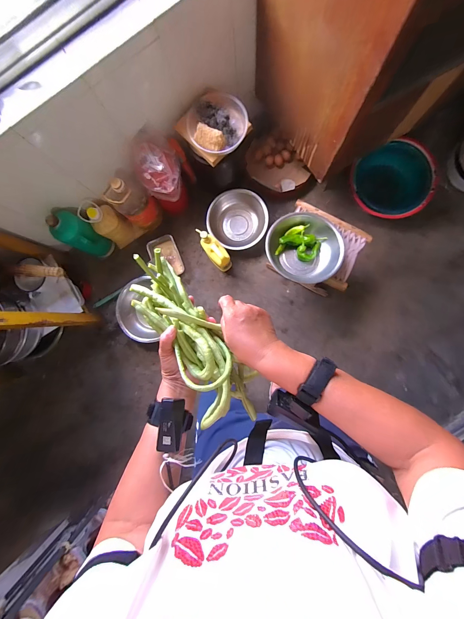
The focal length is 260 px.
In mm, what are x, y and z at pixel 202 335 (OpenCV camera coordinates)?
(-44, 39, 388)

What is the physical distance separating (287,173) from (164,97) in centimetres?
59.2

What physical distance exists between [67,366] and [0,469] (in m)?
0.62

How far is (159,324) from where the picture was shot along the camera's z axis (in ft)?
1.34

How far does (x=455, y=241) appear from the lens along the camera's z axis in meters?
1.19

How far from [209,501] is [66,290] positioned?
1123 millimetres

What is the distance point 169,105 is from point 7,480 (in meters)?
1.87

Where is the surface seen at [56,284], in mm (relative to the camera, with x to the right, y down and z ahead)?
(-743, -104, 1097)

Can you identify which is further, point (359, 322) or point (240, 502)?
point (359, 322)

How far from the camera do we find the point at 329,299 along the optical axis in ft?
3.96

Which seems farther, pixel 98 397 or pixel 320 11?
pixel 98 397

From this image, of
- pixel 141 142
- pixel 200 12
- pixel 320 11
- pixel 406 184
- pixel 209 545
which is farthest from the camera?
pixel 406 184

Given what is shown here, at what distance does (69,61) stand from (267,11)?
1.952ft

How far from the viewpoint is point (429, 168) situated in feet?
3.57

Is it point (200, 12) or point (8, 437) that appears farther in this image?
point (8, 437)

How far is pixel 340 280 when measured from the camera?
0.98 metres

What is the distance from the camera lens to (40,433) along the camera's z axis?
4.272 feet

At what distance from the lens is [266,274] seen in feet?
4.08

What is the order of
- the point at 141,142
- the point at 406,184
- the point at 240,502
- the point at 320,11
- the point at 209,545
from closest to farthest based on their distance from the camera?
the point at 209,545 → the point at 240,502 → the point at 320,11 → the point at 141,142 → the point at 406,184

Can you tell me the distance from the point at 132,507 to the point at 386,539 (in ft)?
0.97

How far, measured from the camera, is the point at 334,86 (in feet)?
2.39

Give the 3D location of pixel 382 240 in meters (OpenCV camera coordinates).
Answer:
(0.700, -0.320, 1.205)

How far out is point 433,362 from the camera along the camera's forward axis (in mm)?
1131
